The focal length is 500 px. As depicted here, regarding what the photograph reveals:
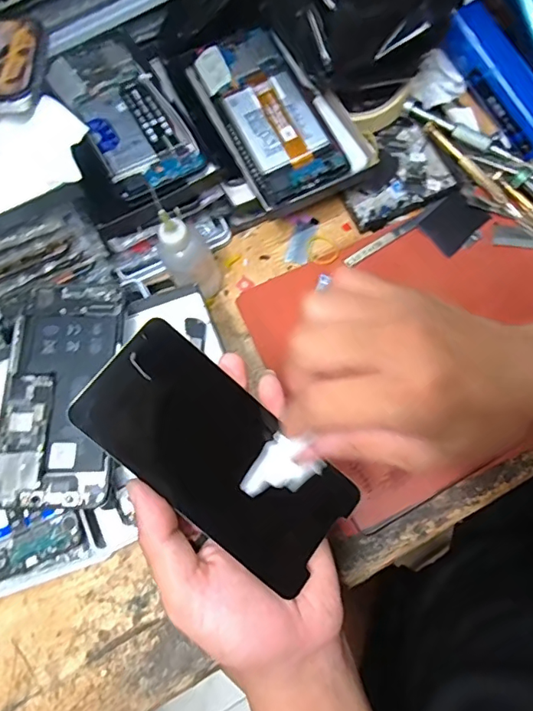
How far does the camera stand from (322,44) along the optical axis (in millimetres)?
365

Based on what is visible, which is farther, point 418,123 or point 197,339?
point 418,123

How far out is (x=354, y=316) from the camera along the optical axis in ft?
0.774

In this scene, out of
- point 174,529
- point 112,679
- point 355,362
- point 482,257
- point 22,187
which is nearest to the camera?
point 355,362

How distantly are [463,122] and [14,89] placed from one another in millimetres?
351

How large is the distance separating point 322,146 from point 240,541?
29.4 cm

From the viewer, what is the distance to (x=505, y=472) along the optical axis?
36.0 cm

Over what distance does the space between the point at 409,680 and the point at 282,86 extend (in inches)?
19.21

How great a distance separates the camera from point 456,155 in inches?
16.41

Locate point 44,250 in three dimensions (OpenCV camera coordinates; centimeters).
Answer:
(-15.6, -7.4, 35.4)

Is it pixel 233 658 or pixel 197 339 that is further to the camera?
pixel 197 339

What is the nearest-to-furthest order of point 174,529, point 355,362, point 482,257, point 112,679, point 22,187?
1. point 355,362
2. point 174,529
3. point 22,187
4. point 112,679
5. point 482,257

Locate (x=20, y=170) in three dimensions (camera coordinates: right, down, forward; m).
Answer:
(-0.148, -0.111, 0.302)

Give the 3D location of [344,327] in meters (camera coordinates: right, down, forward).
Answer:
(0.036, -0.013, 0.233)

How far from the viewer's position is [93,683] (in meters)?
0.337

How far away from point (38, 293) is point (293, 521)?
9.41 inches

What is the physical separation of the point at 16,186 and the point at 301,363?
0.205m

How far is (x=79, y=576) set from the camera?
0.358 meters

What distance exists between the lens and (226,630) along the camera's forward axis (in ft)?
0.776

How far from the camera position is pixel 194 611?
23.7 centimetres

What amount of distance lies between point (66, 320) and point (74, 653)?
0.753ft

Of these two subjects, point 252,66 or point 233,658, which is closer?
point 233,658

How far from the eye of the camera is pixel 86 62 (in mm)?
411
